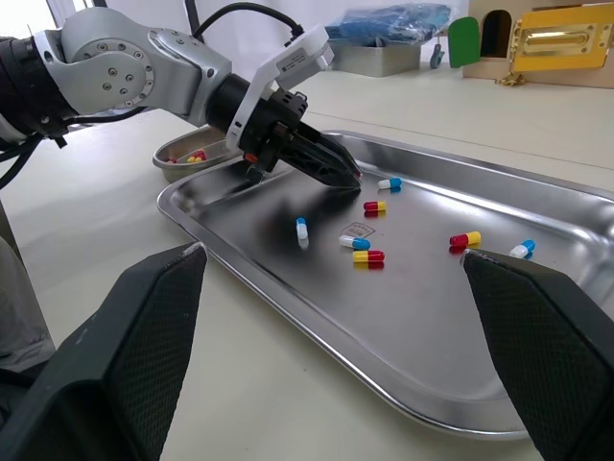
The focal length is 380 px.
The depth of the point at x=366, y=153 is 36.7 centimeters.
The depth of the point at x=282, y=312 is 18.0 centimeters.
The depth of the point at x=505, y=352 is 8.2 centimeters.
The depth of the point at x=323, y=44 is 26.0 centimeters.
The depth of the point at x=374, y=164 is 36.0 centimeters.
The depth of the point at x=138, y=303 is 6.5 centimeters.
